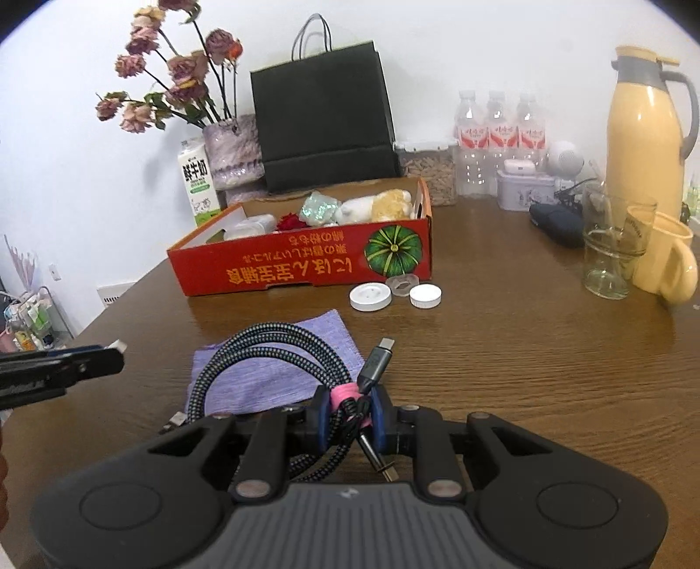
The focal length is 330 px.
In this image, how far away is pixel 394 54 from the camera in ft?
1.619

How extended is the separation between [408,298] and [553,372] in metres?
0.156

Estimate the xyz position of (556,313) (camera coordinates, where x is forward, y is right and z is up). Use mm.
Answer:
(258, 189, 2)

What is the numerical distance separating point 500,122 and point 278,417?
655 mm

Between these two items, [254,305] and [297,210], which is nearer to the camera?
[254,305]

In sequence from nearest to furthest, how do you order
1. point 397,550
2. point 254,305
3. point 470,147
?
point 397,550
point 254,305
point 470,147

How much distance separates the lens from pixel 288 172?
0.582 m

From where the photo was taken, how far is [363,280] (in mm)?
352

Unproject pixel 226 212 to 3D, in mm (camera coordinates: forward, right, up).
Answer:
(509, -214, 178)

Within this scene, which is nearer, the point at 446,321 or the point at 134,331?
the point at 446,321

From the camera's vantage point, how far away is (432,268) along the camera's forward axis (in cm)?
36.2

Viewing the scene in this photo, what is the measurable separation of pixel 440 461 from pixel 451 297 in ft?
0.842

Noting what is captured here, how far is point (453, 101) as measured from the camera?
20.89 inches

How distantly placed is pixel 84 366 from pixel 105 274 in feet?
3.932

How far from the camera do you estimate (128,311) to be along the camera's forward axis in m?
0.418

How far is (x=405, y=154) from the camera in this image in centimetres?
52.8

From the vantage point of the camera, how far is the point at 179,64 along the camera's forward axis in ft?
1.249

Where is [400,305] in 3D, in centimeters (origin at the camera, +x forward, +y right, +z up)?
(30.8, 4.7, 1.0)

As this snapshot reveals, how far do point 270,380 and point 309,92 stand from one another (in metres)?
0.516

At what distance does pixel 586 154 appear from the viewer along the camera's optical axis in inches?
19.87

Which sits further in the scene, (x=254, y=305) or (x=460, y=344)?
(x=254, y=305)

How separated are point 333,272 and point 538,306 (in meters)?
0.216

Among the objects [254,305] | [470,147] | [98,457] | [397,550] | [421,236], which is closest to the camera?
[397,550]
